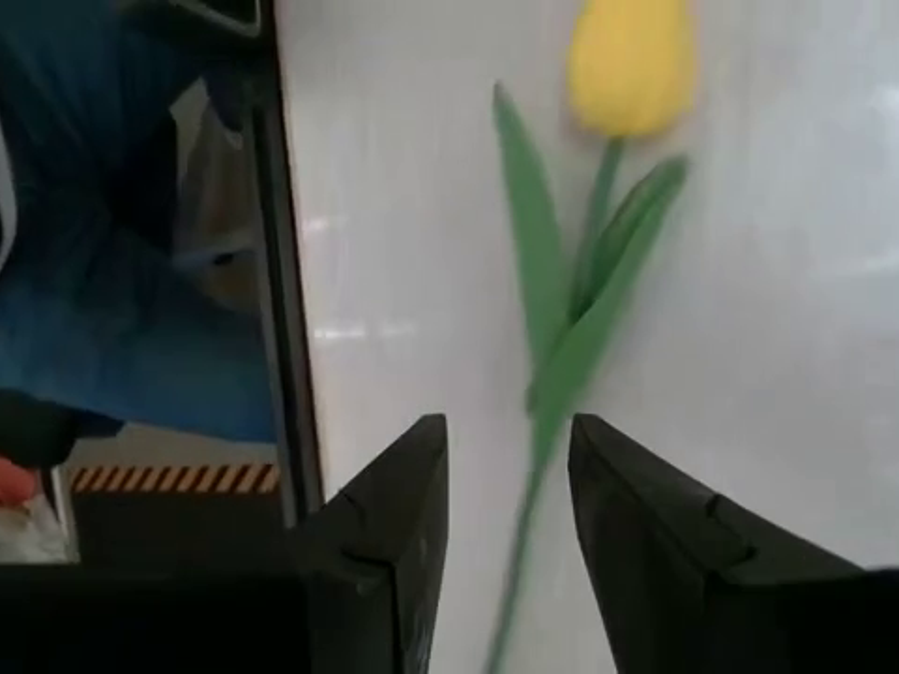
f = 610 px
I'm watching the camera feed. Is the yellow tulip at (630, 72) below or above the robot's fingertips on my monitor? Above
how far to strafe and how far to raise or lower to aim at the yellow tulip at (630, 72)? Right: 1.4 inches and up: 2.6 inches
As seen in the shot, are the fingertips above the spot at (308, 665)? Yes
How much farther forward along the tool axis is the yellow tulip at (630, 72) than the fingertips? About 3.1 inches
